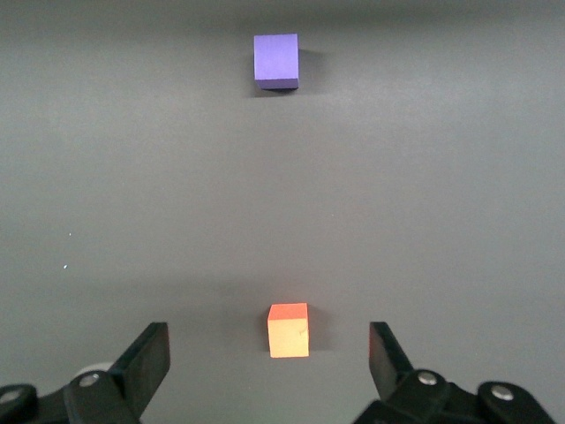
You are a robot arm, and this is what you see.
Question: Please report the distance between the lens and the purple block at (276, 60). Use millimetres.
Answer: 481 millimetres

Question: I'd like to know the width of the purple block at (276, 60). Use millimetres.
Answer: 64 millimetres

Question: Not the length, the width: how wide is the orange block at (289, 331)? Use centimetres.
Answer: 6.5 centimetres

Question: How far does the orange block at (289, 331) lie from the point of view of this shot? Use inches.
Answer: 21.1 inches

